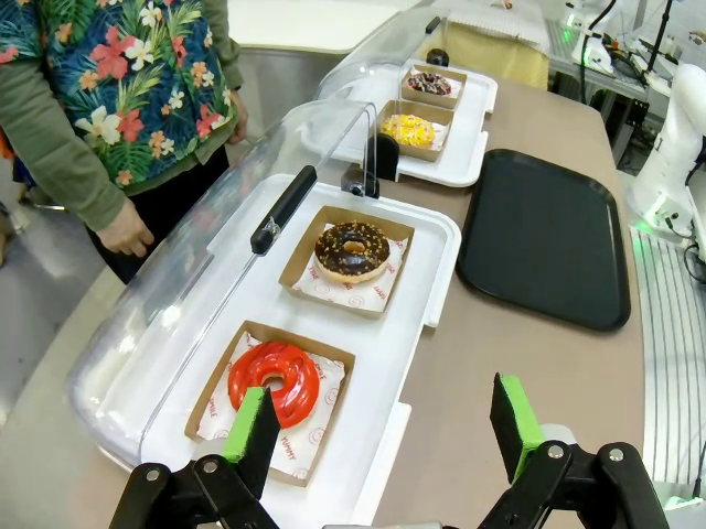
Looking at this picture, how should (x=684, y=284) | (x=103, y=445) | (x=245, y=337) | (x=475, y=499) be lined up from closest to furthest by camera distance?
(x=103, y=445) → (x=475, y=499) → (x=245, y=337) → (x=684, y=284)

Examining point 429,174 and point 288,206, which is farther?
point 429,174

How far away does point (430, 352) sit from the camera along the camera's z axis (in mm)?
442

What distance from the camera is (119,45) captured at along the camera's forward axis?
0.459 m

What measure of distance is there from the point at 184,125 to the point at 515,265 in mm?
588

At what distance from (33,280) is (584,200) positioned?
2263 mm

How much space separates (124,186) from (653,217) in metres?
1.117

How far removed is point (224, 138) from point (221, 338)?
0.464 m

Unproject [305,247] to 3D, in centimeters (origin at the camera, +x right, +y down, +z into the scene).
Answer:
(-6.0, -2.9, 50.2)

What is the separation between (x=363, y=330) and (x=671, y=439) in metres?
0.564

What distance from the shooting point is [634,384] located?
406 mm

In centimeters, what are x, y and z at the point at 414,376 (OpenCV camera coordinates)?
(6.7, 11.6, 42.3)

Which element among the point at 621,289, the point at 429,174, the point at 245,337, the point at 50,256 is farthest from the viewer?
the point at 50,256

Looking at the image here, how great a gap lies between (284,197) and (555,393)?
14.34 inches

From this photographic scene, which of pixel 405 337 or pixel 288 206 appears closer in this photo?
pixel 288 206

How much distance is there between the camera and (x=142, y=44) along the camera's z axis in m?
0.487

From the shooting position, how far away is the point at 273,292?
48.6 centimetres

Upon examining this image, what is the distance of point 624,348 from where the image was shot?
438 millimetres

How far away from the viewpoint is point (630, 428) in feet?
1.215

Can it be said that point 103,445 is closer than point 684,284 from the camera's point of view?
Yes

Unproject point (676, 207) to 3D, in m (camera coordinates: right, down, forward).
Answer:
(0.763, -0.148, 0.714)

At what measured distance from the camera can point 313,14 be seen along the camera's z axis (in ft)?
4.089

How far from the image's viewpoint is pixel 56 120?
0.429 m
